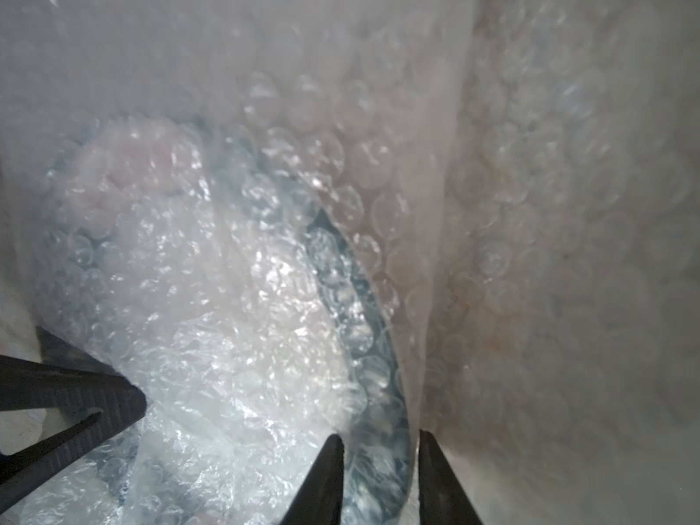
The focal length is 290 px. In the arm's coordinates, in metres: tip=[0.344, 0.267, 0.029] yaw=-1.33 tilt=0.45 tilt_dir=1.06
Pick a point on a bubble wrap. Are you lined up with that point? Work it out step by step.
Bubble wrap: pixel (210, 150)
Where the gripper would land: (384, 435)
Gap right in the picture ≈ -0.047 m
Gap up in the picture ≈ 0.083 m
Picture right, in the arm's axes = (cos(yaw), sin(yaw)) = (cos(-1.33), sin(-1.33)) = (0.238, -0.971)
Picture up, in the arm's axes = (-sin(yaw), cos(yaw)) = (0.971, 0.238)
Move = gap right · picture right + gap up · picture up = -0.047 · (0.238, -0.971) + 0.083 · (0.971, 0.238) = (0.069, 0.065) m
New position = tip + move = (0.344, 0.267) + (0.069, 0.065) = (0.413, 0.332) m
Length of the move = √(0.069² + 0.065²) = 0.095 m
Lined up (within 0.02 m)? 0.095 ≥ 0.02, so no
